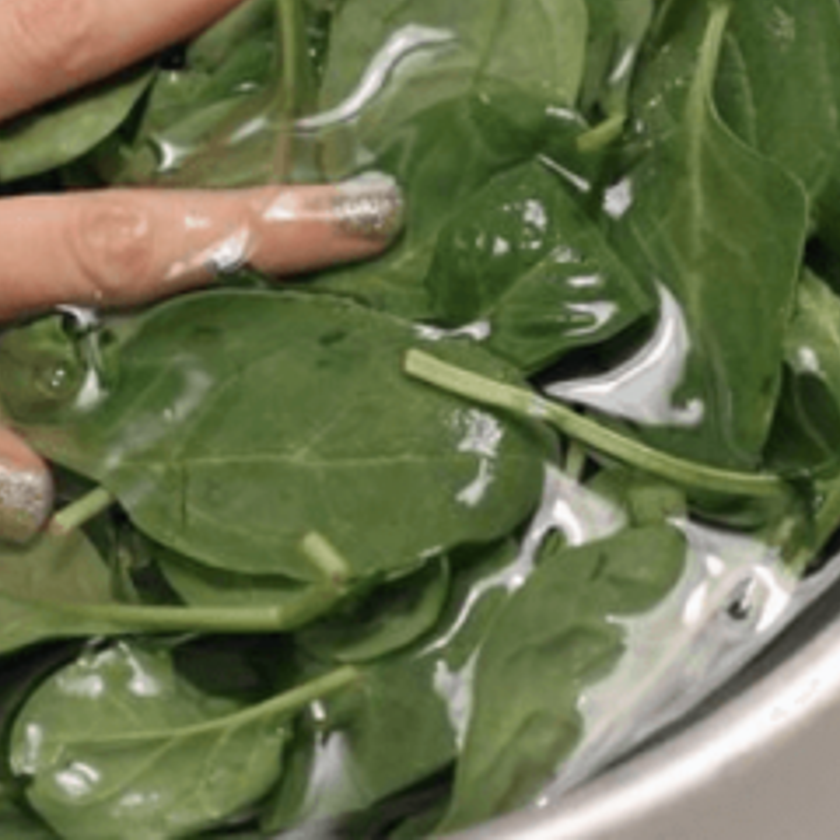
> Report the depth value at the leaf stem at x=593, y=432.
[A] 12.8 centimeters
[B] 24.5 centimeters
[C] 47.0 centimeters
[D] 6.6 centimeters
C
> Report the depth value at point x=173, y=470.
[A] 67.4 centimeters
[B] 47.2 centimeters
B
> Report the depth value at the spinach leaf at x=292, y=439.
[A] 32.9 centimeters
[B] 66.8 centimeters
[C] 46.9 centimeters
C
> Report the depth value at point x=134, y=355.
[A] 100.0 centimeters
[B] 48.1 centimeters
B
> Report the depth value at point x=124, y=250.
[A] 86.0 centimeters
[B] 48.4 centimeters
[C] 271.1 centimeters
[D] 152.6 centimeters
B
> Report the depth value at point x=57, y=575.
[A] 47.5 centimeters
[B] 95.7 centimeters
A
